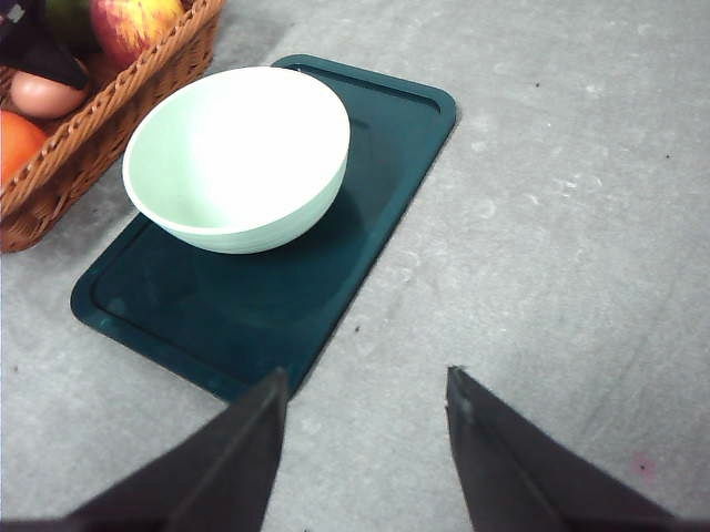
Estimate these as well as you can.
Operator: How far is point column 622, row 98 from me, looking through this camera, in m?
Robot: Approximately 0.370 m.
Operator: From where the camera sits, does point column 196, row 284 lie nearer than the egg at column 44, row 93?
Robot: yes
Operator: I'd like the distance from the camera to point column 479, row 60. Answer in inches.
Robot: I'd say 16.1 in.
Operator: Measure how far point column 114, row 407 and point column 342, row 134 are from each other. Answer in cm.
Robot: Roughly 20.2 cm in a straight line.
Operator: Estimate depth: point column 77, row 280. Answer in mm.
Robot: Roughly 330 mm.
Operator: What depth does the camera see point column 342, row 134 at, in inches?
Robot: Roughly 11.7 in.
